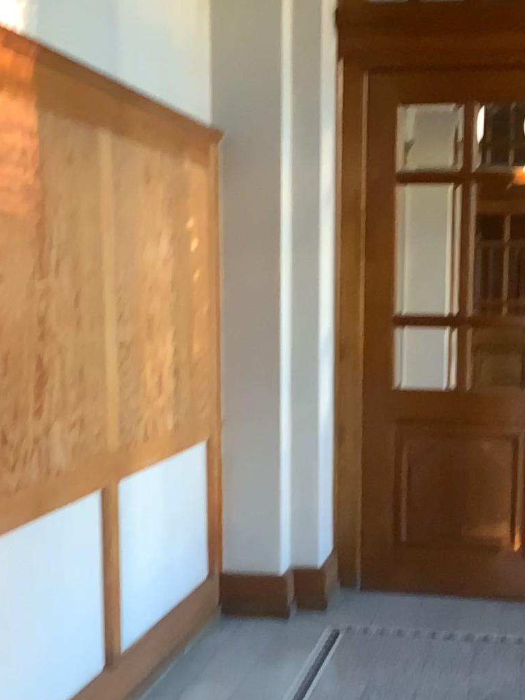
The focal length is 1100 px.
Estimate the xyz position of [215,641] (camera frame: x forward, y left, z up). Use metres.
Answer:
(4.88, 0.21, -1.31)

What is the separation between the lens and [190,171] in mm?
4793

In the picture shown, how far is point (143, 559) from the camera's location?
4308 millimetres

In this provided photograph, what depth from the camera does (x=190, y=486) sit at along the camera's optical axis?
192 inches

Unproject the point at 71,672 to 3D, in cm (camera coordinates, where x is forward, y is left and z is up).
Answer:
(363, 63, -107)

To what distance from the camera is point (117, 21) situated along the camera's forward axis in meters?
4.02

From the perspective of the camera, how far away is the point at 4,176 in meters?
3.09

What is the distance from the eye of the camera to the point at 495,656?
4544 millimetres

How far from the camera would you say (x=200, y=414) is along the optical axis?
4.97 m

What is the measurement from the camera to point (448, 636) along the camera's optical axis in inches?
191

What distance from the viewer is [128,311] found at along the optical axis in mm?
4057
